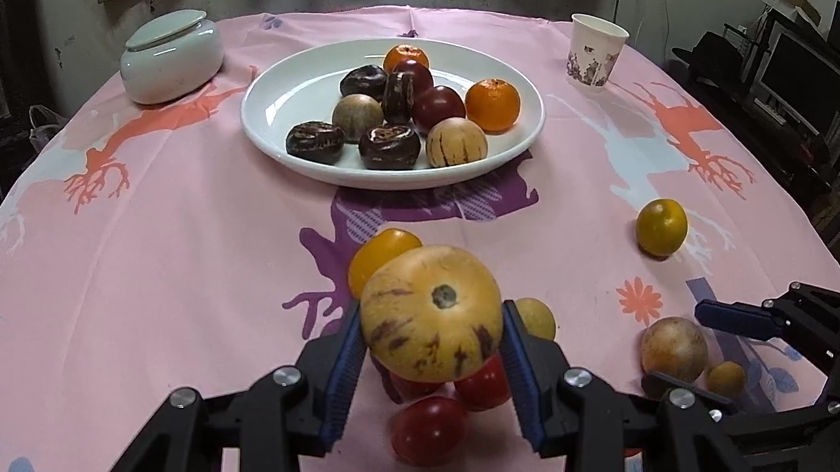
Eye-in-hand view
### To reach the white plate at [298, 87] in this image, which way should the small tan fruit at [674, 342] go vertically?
up

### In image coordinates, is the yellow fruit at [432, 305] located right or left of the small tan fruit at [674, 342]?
left

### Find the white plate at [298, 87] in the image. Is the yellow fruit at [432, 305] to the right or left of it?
right

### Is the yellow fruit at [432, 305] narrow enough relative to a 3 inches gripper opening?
yes

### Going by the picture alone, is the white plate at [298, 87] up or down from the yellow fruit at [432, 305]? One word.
up

